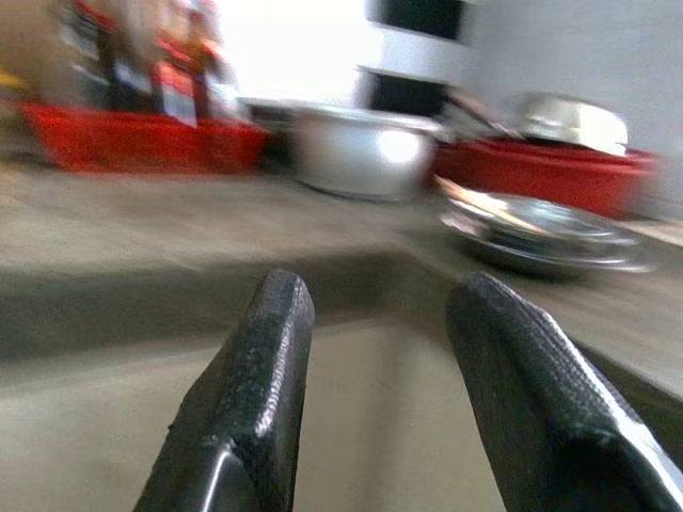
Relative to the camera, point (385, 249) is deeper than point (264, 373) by 39.1 cm.
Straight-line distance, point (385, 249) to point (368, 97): 64.1 cm.
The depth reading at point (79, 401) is 35.0 cm.
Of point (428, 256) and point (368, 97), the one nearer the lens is point (428, 256).
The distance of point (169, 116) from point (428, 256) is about 45.4 cm.
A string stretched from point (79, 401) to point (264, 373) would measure 36.8 cm.
